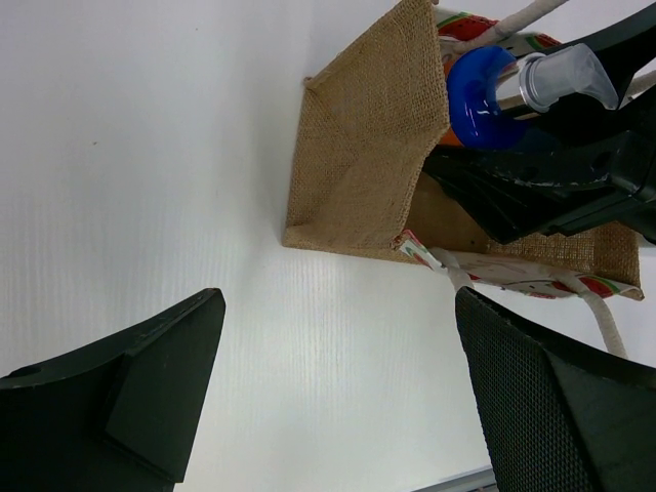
What distance separates the spot at (159, 368) from the camera?
[A] 0.21 meters
[B] 0.10 meters
=> B
Tell me the distance from the viewpoint to the spot at (552, 144).
[A] 0.21 meters
[B] 0.12 meters
=> A
0.36 meters: is the spot at (511, 191) farther than that from the camera?
[A] Yes
[B] No
=> B
What distance separates the spot at (408, 317) from the camera?
[A] 0.19 meters
[B] 0.38 meters
=> B
Tell me how much more distant the spot at (252, 428) is than the spot at (47, 109).
[A] 0.04 meters
[B] 0.06 meters
=> B
Work out how far the spot at (552, 144) is from the spot at (408, 317).
[A] 0.21 meters
[B] 0.06 meters
[C] 0.11 meters
[D] 0.39 meters
=> A
What's the distance from my viewpoint to the spot at (49, 375)?
[A] 0.14 meters
[B] 0.50 meters
[C] 0.07 meters
[D] 0.26 meters
=> C
